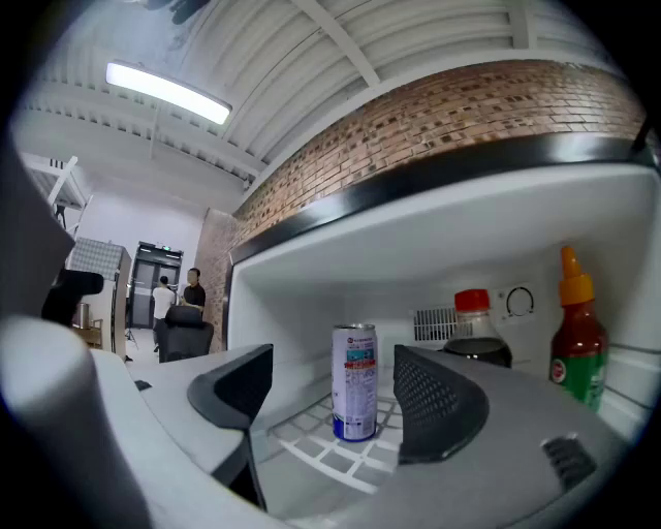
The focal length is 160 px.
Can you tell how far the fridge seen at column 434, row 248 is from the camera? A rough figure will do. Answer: 8 cm
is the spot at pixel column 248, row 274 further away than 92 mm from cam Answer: yep
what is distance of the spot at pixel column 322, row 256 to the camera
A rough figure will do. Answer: 10 cm
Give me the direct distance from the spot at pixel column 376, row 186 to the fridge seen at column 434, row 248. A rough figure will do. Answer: 5 cm
